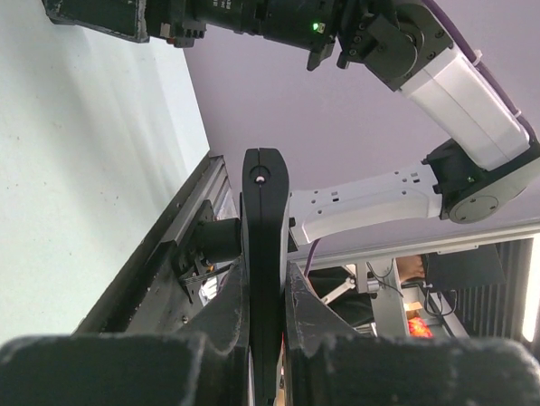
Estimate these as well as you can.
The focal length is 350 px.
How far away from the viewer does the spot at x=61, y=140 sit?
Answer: Around 0.264 m.
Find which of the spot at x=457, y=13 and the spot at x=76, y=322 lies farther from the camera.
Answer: The spot at x=457, y=13.
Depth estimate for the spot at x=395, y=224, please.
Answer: Around 0.854 m.
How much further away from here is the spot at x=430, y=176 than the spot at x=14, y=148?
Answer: Around 0.221 m.
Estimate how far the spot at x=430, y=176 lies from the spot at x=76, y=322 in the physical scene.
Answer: Around 0.406 m.
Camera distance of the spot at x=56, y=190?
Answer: Around 0.249 m.
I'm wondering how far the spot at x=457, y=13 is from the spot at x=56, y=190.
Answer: Around 0.735 m.
